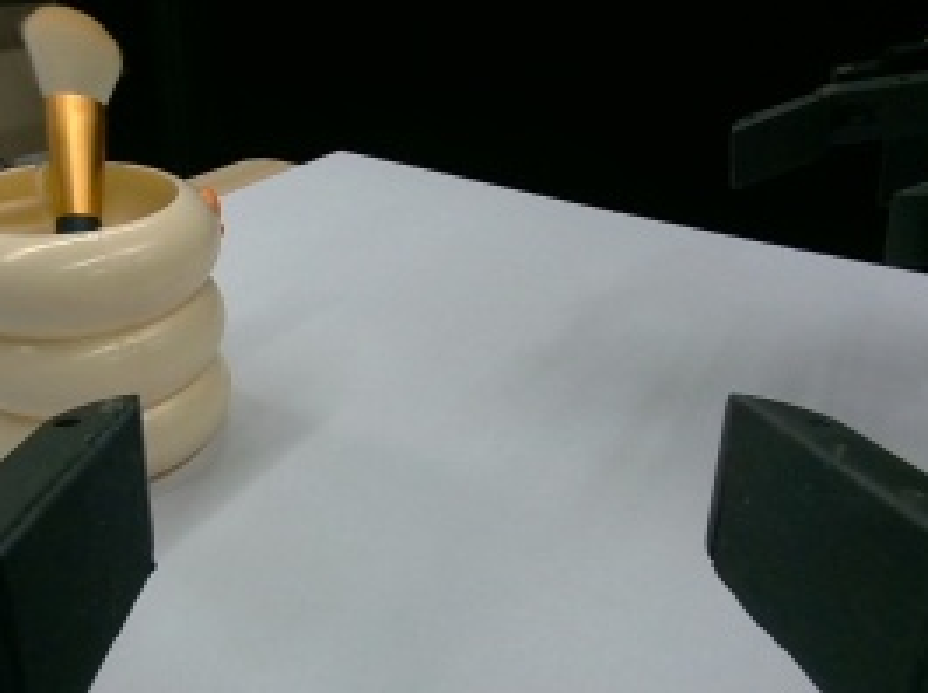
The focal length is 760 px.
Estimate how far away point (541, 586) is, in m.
0.255
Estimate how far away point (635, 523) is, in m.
0.285
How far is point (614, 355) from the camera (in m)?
0.392
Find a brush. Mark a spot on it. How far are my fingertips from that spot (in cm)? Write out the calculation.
Where the fingertips would meet: pixel (436, 436), depth ≈ 11.4 cm
Brush: pixel (75, 50), depth ≈ 27.8 cm
Forward = object depth − fingertip depth = 27.8 − 11.4 = 16.4 cm
Right of the fingertips ≈ -11.9 cm
Down from the fingertips ≈ -13.1 cm
Total distance = √(forward² + right² + down²) = √(16.4² + (-11.9)² + (-13.1)²) = 24.1 cm
